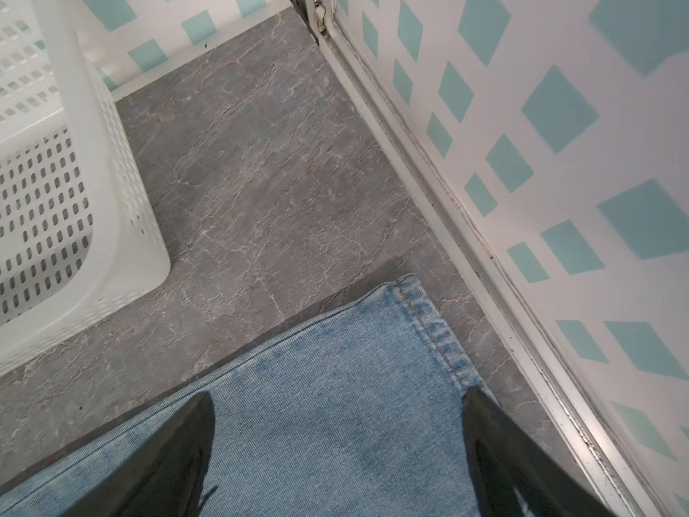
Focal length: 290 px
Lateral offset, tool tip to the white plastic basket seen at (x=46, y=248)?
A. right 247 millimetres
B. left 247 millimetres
B
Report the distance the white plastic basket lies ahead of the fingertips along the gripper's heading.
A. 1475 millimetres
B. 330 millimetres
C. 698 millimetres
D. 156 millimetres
D
